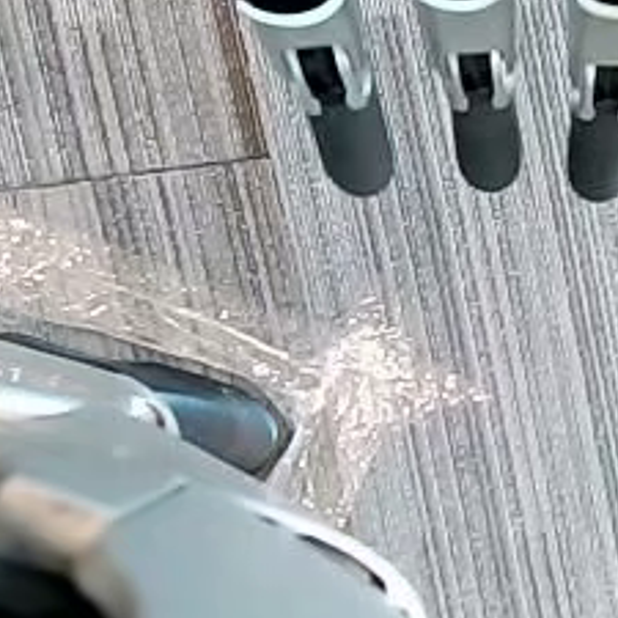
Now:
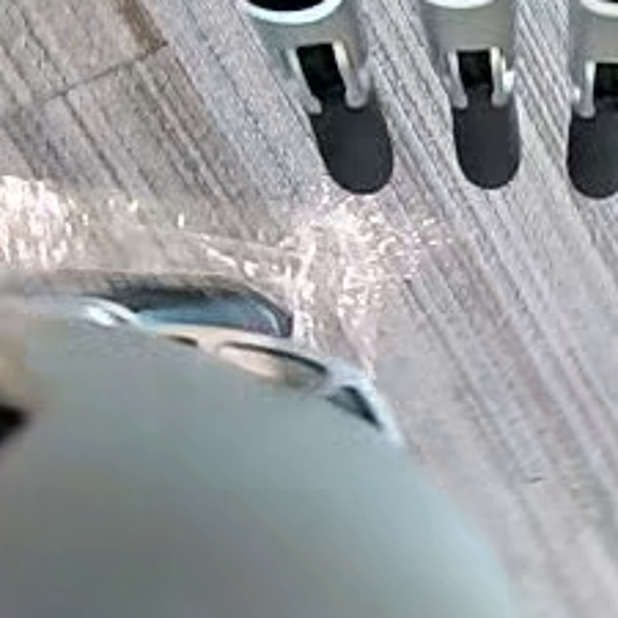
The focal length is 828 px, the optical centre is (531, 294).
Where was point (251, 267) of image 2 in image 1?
[272, 374]
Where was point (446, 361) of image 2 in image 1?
[421, 515]
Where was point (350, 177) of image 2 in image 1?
on the gripper
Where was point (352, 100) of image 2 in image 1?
on the gripper
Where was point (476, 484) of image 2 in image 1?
out of view
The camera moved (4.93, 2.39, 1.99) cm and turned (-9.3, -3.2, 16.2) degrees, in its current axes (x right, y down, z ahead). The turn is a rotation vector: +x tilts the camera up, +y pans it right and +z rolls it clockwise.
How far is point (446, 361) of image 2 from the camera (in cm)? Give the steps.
In image 1: (421, 515)
Lens distortion: small
Corrected for the turn = (421, 515) rotated by (9.3, 3.2, -16.2) degrees = (515, 391)
Disparity in x = 515 - 446 = 69 px
Pixels from centre = 515 - 531 = -16 px
Depth = (focal length × move right - pixels from centre × move ahead) / disparity = (828 × 4.93 - (-16) × 1.99) / 69 = (4082.04 - (-31.84)) / 69 = 4113.88 / 69 = 59.6 cm
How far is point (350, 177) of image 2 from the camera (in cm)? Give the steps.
In image 1: it moves with the camera, so can't triangulate
Estimated depth ≈ 16.9 cm
